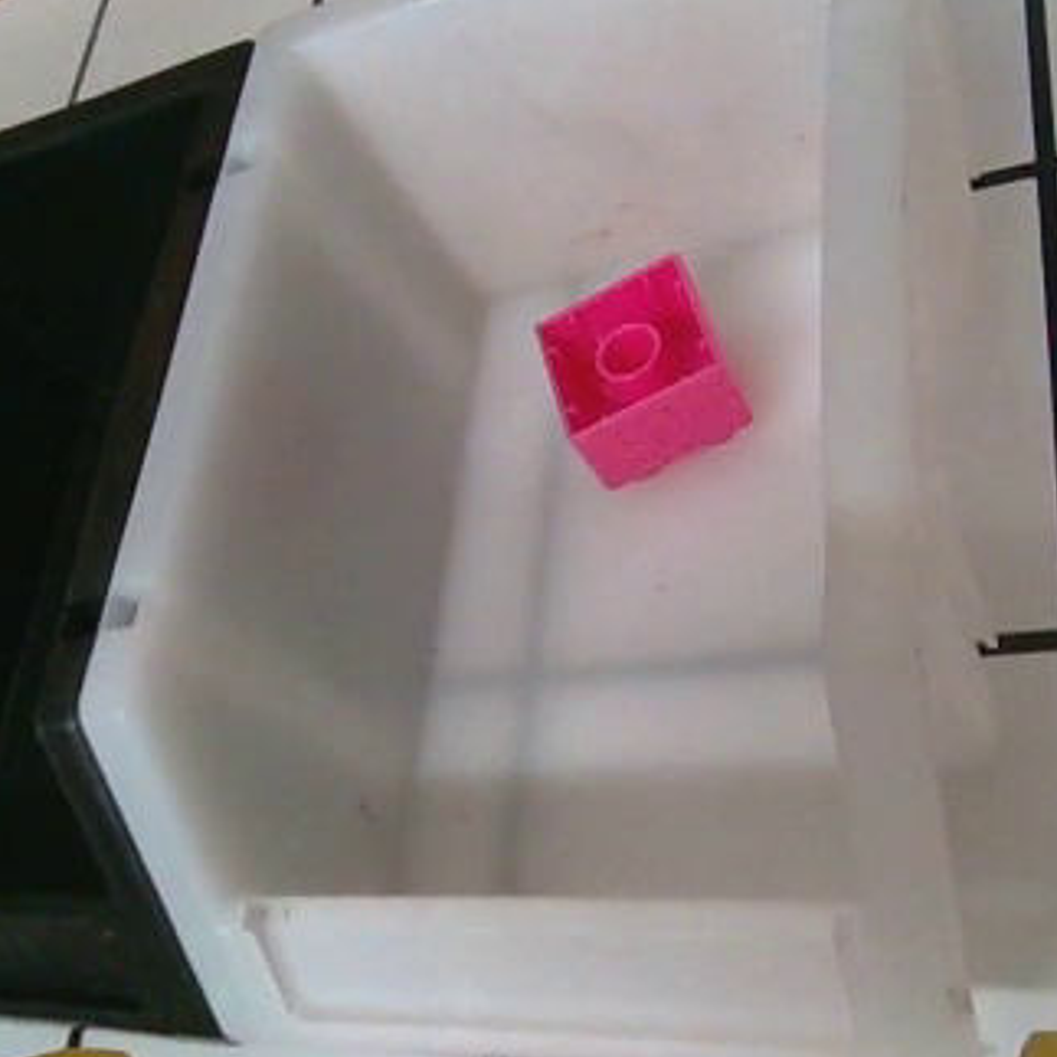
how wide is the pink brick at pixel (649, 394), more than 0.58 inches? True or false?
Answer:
True
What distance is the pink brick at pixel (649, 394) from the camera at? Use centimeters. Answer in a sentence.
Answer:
The pink brick at pixel (649, 394) has a depth from the camera of 24.5 centimeters.
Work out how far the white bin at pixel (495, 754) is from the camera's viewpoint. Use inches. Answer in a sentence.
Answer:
From the lens, the white bin at pixel (495, 754) is about 9.8 inches away.
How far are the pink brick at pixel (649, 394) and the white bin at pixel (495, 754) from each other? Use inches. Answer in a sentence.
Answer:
The white bin at pixel (495, 754) lies at a distance from the pink brick at pixel (649, 394) of about 2.9 inches.
